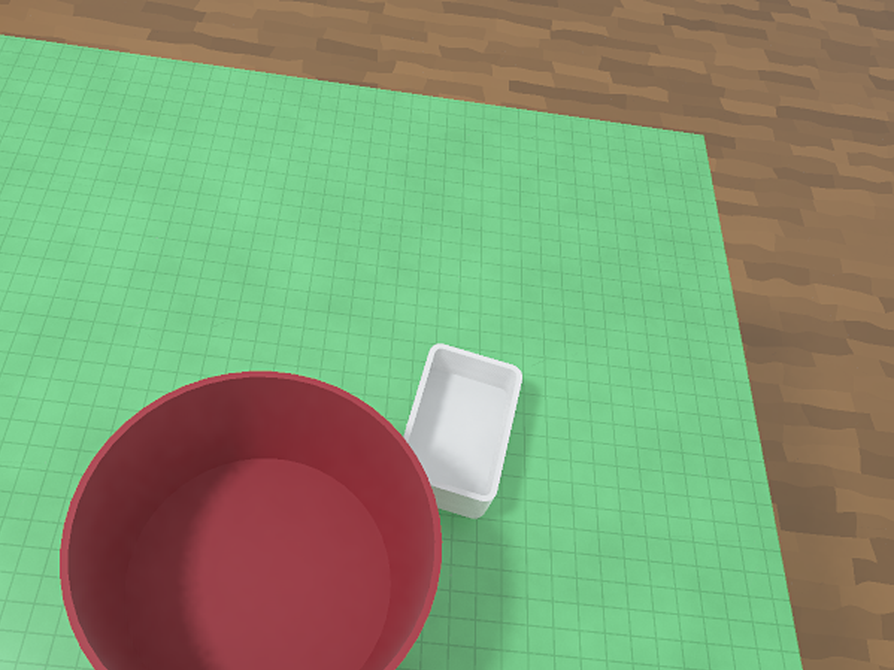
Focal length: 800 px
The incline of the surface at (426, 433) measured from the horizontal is 0 deg.
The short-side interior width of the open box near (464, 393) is 6.5 centimeters.
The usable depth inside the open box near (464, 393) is 3.1 centimeters.
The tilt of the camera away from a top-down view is 34 deg.
